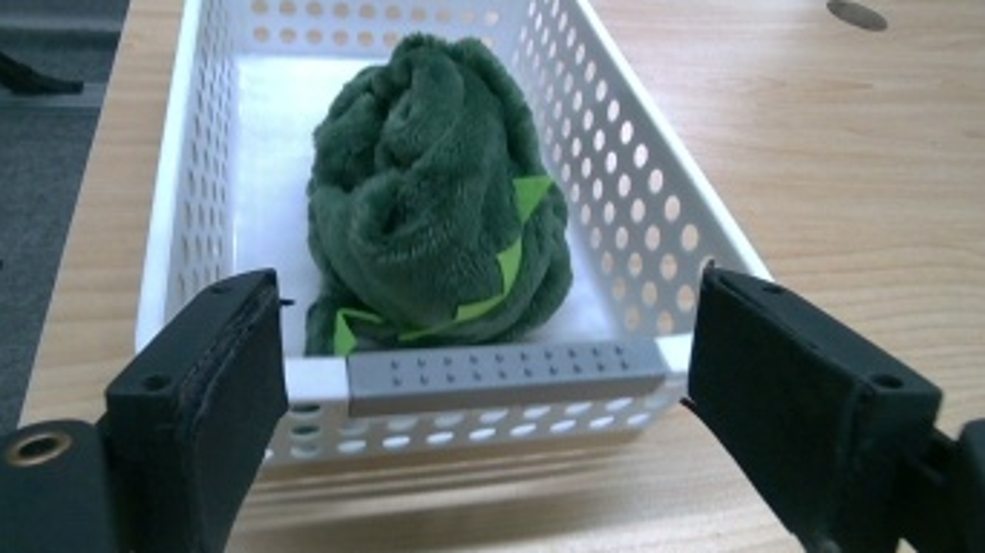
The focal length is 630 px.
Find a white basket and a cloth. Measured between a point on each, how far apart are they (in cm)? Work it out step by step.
White basket: pixel (277, 36), depth ≈ 33.7 cm
Cloth: pixel (439, 208), depth ≈ 16.7 cm
Gap in the image plane ≈ 13.9 cm
Depth gap = 33.7 - 16.7 = 17.0 cm
Total distance = √(gap in the image plane² + depth gap²) = √(13.9² + 17.0²) = 22.0 cm
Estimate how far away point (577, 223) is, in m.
0.285
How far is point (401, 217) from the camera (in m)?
0.177
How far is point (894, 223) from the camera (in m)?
0.334
